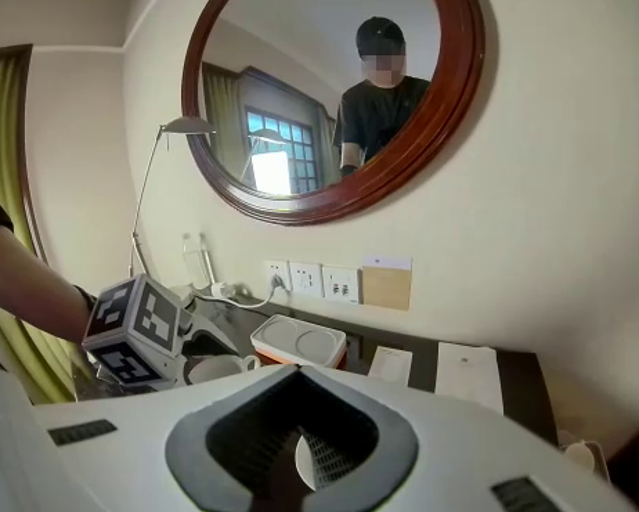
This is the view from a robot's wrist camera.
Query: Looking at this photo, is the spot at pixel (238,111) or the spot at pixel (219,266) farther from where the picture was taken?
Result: the spot at pixel (219,266)
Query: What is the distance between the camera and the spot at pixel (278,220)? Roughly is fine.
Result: approx. 47 centimeters
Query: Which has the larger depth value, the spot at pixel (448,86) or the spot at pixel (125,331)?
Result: the spot at pixel (448,86)
